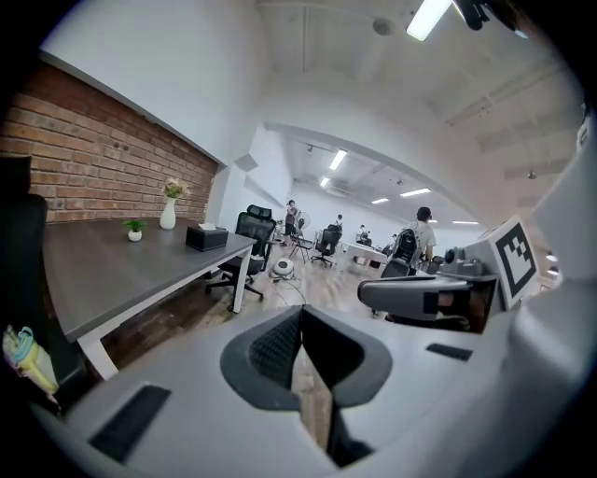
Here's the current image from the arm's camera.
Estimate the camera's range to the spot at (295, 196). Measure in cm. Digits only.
536.9
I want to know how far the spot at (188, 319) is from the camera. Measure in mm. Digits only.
908
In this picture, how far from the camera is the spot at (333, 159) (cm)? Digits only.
387.0
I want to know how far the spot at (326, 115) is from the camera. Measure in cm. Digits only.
139.6
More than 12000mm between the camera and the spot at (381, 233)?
no
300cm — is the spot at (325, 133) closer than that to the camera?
yes
